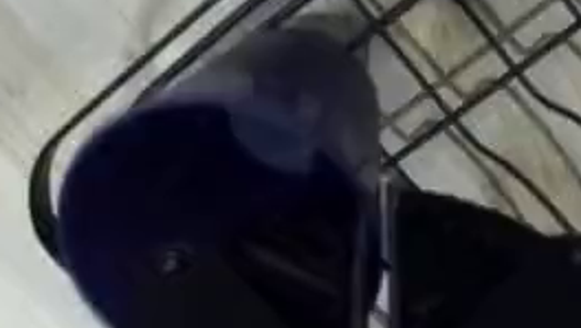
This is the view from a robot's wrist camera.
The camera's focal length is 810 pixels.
How far does the camera sit from pixel 3,236 (millimeters)? Format: JSON
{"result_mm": 338}
Estimate the camera's range to pixel 575,69. I need it in millimeters. Format: JSON
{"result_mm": 286}
For pixel 522,144 and pixel 117,280, whose distance to the camera is larger? Format: JSON
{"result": "pixel 522,144"}
Taking 200mm as the threshold, is pixel 538,58 beyond it from the camera? Format: JSON
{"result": true}
Compute the depth of pixel 575,141 in camera coordinates. I need it in millimeters. Format: JSON
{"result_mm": 296}
What distance is pixel 14,9 from the camera at (millimeters)? Format: JSON
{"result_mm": 302}
Give an estimate of the distance between pixel 522,144 and pixel 575,141. I need it in millimeters. Format: JSON
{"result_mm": 20}
